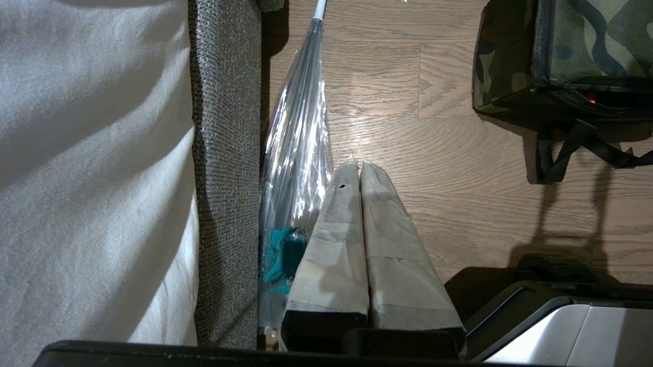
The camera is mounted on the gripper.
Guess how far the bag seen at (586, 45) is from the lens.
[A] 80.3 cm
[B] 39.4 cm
[B] 39.4 cm
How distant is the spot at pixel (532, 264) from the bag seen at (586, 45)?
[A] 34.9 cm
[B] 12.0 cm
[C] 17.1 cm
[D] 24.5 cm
[A] 34.9 cm
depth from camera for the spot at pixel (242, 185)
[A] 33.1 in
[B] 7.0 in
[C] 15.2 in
[C] 15.2 in
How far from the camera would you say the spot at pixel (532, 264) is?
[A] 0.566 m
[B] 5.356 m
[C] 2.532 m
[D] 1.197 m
[A] 0.566 m
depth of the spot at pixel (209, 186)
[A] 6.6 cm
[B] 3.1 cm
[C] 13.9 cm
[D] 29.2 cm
[D] 29.2 cm
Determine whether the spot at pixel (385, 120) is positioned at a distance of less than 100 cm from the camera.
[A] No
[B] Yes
[B] Yes
